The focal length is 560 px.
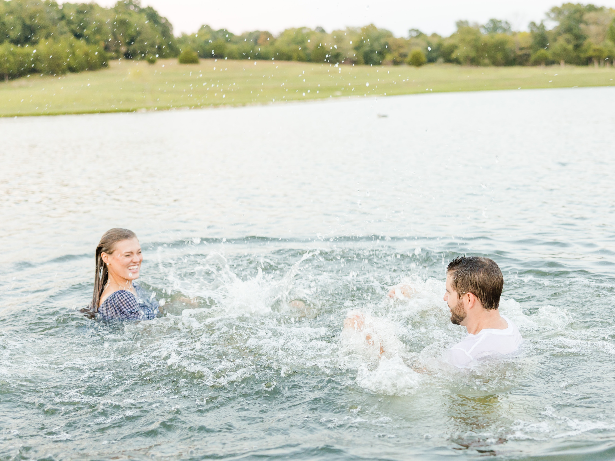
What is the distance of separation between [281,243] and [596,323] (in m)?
6.14

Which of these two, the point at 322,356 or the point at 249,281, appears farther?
the point at 249,281

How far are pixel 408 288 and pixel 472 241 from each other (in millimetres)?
3647

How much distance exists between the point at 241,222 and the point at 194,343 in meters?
7.00

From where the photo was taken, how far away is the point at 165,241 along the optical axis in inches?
458

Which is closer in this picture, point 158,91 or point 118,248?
point 118,248

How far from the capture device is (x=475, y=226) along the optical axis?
11.8 meters

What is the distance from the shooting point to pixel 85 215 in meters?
14.7

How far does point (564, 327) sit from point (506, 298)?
1.19 meters

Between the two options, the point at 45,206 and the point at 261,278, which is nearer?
the point at 261,278

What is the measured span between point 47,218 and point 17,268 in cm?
457

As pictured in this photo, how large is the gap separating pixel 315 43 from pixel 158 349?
258 ft

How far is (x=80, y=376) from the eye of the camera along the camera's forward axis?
5.71 metres

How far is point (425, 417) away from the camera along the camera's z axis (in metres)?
4.74

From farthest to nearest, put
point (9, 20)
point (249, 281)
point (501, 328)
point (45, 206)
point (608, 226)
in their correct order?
point (9, 20)
point (45, 206)
point (608, 226)
point (249, 281)
point (501, 328)

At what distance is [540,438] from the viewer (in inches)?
172

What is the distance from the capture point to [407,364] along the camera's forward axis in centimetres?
562

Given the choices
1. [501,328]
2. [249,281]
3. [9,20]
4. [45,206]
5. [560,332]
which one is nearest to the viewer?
[501,328]

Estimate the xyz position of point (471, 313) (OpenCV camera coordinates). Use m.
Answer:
(1.51, 0.76, 5.15)

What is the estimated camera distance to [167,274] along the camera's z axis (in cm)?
949

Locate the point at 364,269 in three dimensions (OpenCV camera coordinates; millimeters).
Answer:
(947, 649, 9285)

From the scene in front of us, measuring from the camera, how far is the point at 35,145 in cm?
3246

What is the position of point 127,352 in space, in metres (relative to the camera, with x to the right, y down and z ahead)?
(-2.01, 1.36, 6.21)
